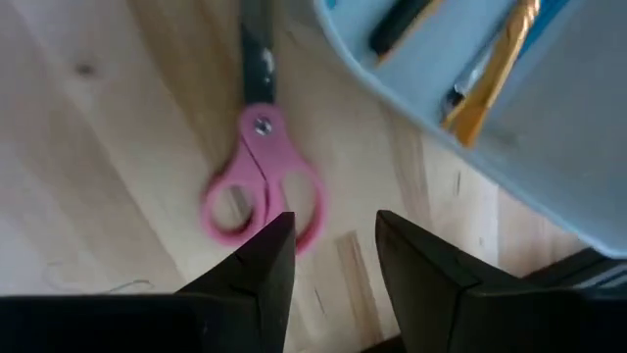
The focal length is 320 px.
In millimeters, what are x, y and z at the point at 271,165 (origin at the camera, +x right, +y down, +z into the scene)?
(-18, -5, 143)

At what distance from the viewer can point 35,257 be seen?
0.134 meters

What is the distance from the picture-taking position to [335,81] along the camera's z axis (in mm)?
137

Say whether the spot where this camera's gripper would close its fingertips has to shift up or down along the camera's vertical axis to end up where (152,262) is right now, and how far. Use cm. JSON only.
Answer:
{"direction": "down", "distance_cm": 2.2}

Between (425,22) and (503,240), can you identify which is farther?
(503,240)

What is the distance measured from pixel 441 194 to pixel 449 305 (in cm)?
11.6

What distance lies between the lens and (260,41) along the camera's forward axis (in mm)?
123

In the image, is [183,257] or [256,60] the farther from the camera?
[183,257]

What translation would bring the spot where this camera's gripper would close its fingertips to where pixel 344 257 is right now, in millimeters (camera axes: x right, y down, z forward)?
(7, 26, 65)

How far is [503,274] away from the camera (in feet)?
0.220

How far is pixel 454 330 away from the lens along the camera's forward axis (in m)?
0.065

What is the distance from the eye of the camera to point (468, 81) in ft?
0.470

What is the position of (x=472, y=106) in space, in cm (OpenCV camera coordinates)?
(7.0, -3.0, 13.8)

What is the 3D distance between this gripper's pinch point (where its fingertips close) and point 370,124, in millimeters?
60

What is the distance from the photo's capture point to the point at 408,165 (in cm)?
16.2

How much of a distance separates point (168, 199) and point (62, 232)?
45mm

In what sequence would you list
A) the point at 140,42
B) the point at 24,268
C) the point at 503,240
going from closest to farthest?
the point at 140,42
the point at 24,268
the point at 503,240

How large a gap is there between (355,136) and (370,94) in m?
0.020

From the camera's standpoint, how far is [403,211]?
172 mm

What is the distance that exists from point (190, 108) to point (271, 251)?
78 millimetres

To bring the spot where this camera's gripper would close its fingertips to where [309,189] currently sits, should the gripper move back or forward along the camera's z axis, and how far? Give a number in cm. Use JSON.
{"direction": "forward", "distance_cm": 4.4}

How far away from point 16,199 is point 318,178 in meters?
0.123

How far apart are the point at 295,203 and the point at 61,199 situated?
97 mm

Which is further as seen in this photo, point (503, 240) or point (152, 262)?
point (503, 240)

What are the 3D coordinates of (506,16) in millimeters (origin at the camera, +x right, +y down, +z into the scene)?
(85, -70, 138)

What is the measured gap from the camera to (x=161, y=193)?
0.449 feet

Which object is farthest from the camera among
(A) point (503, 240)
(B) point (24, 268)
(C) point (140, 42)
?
(A) point (503, 240)
